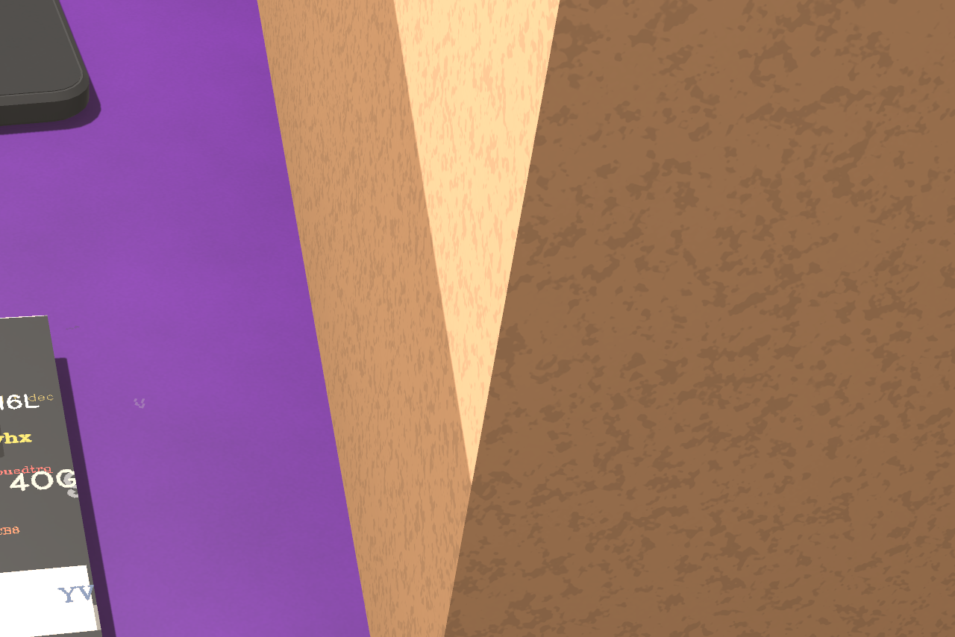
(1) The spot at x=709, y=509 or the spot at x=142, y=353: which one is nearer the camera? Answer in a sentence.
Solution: The nearer to the camera, of the spot at x=709, y=509 and the spot at x=142, y=353, is the spot at x=709, y=509.
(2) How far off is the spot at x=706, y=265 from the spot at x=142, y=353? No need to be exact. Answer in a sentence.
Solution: distance from the spot at x=142, y=353 to the spot at x=706, y=265 is roughly 7 inches
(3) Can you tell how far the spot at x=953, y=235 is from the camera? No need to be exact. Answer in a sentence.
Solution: The distance between the lens and the spot at x=953, y=235 is 11 inches.
